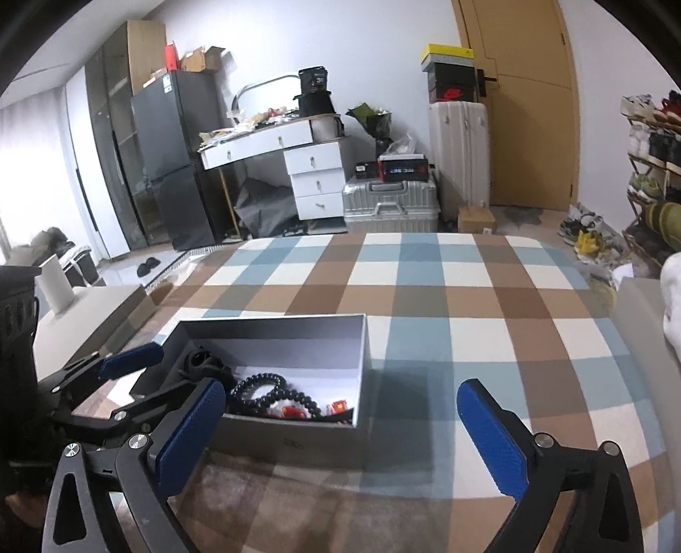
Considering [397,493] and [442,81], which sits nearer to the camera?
[397,493]

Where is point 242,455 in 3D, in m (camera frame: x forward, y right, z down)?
(0.173, -0.077, 0.137)

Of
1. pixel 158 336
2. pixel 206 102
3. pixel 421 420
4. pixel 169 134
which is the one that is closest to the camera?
pixel 421 420

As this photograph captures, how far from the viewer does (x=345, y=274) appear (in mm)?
388

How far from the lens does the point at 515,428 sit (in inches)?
2.53

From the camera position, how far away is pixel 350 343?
0.750 feet

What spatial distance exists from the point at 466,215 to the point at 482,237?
91.7 centimetres

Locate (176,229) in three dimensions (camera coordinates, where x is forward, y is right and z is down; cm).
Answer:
(192.8, -130.5, -40.1)

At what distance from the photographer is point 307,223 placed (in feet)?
5.825

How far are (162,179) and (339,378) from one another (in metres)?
2.148

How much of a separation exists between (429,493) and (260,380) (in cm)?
17.0

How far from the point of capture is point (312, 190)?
162.1cm

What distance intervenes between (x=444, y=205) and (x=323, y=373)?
1.402 metres

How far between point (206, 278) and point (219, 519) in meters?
0.399

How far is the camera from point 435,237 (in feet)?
1.495

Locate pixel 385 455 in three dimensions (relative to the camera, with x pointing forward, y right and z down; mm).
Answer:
(163, 32, 124)

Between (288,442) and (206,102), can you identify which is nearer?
(288,442)

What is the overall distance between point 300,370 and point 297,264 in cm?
22.4

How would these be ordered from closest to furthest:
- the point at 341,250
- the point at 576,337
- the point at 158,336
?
1. the point at 576,337
2. the point at 158,336
3. the point at 341,250

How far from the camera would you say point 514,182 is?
1.660 m

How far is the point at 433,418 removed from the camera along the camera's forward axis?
18.3cm

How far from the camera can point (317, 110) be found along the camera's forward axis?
1396mm
